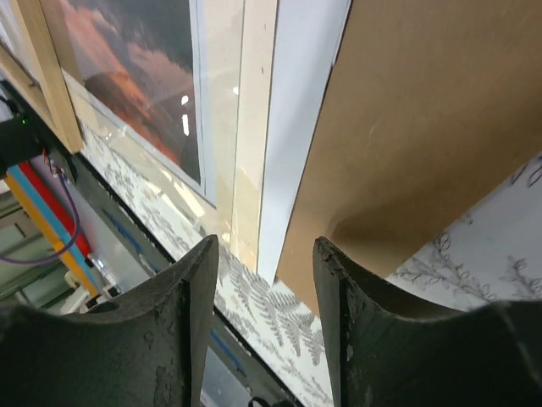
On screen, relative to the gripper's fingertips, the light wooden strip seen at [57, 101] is higher.
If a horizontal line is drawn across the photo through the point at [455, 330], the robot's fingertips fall above it.
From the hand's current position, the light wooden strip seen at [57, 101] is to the left.
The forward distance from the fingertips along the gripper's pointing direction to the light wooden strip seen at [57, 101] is 199 millimetres.
